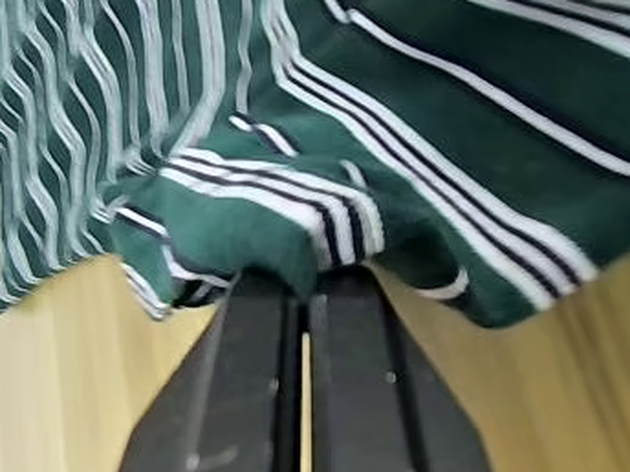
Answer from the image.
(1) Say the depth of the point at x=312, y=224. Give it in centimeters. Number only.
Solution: 8.2
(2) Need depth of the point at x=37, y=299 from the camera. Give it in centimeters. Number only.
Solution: 29.5
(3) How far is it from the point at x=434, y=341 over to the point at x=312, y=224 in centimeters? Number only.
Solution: 4.3
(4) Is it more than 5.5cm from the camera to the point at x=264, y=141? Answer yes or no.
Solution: Yes.
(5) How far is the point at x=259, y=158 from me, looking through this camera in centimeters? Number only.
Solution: 11.0
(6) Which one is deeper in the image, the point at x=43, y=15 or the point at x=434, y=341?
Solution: point at x=43, y=15
